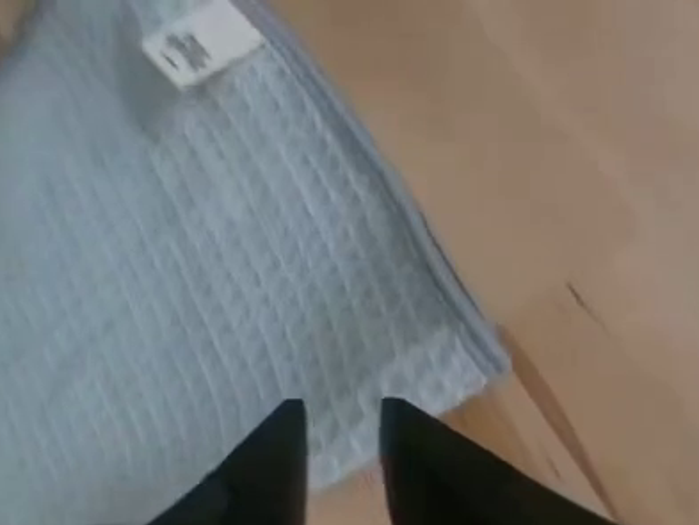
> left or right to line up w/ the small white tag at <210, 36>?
Left.
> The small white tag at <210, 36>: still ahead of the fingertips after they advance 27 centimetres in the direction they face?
No.
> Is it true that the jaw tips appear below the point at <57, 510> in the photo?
No.
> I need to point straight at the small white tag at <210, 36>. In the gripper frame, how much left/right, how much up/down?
3.6 centimetres to the left, 7.7 centimetres up.
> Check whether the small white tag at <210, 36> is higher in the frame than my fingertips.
Yes.
